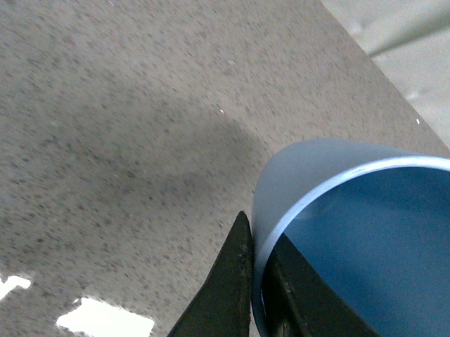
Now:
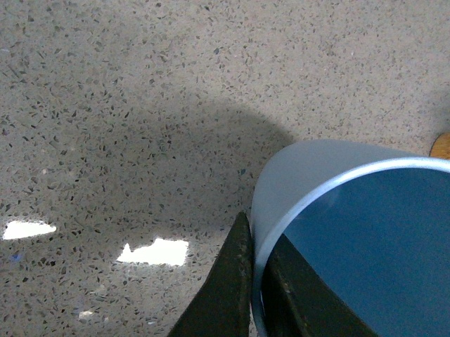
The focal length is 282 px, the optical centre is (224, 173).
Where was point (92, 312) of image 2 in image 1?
out of view
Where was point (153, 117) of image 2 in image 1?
hidden
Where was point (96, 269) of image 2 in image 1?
out of view
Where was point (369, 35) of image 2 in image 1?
hidden
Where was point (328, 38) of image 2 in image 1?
hidden
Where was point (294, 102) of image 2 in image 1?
hidden
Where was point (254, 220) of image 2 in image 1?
on the gripper
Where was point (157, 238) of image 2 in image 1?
out of view
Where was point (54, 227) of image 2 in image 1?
out of view
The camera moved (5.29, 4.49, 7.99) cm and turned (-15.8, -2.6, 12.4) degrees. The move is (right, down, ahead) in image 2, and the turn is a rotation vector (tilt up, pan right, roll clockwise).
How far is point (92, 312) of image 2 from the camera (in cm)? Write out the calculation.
In image 1: out of view, so can't triangulate
Estimated depth ≈ 14.1 cm
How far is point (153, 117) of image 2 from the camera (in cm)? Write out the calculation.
In image 1: hidden, so can't triangulate
Estimated depth ≈ 15.2 cm
